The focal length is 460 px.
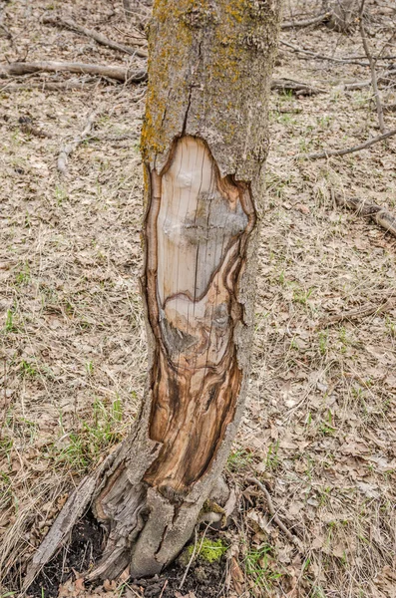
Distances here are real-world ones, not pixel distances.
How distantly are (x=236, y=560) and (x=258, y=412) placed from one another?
100 centimetres

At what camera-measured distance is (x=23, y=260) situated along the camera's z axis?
3816 millimetres

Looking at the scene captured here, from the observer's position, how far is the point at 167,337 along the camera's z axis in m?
1.56

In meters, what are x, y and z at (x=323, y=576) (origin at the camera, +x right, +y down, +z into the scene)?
(0.63, 1.39, 2.31)

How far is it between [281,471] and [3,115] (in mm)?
5229

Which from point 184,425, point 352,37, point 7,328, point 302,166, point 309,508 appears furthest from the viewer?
point 352,37

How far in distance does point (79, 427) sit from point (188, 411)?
3.93ft

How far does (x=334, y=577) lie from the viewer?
2.32 m

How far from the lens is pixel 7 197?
445 cm

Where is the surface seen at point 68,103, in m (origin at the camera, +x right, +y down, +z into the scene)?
(-1.72, -2.60, 6.13)

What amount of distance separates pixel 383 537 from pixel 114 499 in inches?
58.3

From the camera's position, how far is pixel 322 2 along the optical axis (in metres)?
8.46

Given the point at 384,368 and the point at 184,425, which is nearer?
the point at 184,425

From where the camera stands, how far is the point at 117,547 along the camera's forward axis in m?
2.11

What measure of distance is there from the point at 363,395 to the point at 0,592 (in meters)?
2.35

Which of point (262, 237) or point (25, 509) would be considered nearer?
point (25, 509)

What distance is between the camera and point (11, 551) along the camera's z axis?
2176mm

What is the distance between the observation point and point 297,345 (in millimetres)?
3447

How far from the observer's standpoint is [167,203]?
53.1 inches

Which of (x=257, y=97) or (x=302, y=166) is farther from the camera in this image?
(x=302, y=166)

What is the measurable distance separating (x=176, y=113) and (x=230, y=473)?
1.90 metres

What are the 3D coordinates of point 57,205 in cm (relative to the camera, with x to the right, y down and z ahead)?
(-135, -89, 442)

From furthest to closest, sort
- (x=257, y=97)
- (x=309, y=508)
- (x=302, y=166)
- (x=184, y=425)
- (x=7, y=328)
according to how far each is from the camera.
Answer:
(x=302, y=166), (x=7, y=328), (x=309, y=508), (x=184, y=425), (x=257, y=97)
